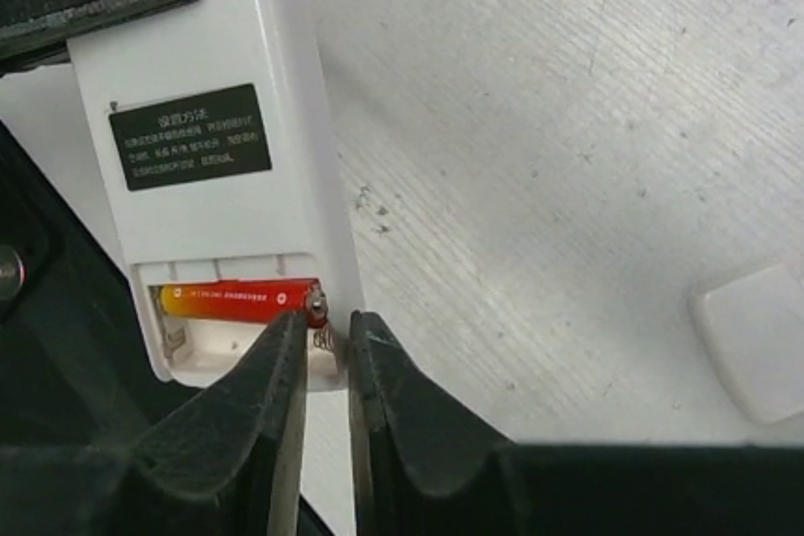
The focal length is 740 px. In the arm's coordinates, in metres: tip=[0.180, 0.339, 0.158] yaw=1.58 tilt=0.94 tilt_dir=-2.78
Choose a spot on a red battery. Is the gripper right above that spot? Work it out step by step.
Red battery: pixel (224, 301)
Where the gripper would land: (328, 326)
Error right in the picture ≈ -0.022 m
Error up in the picture ≈ 0.004 m
Picture right, in the arm's axes = (cos(yaw), sin(yaw)) = (cos(1.58), sin(1.58)) = (-0.009, 1.000)
Picture up, in the arm's axes = (-sin(yaw), cos(yaw)) = (-1.000, -0.009)
Move = error right · picture right + error up · picture up = -0.022 · (-0.009, 1.000) + 0.004 · (-1.000, -0.009) = (-0.004, -0.022) m
Target = tip + move = (0.180, 0.339) + (-0.004, -0.022) = (0.176, 0.317) m
Distance to move = √((-0.004)² + (-0.022)²) = 0.022 m
Lined up (within 0.02 m)? 0.022 ≥ 0.02, so no
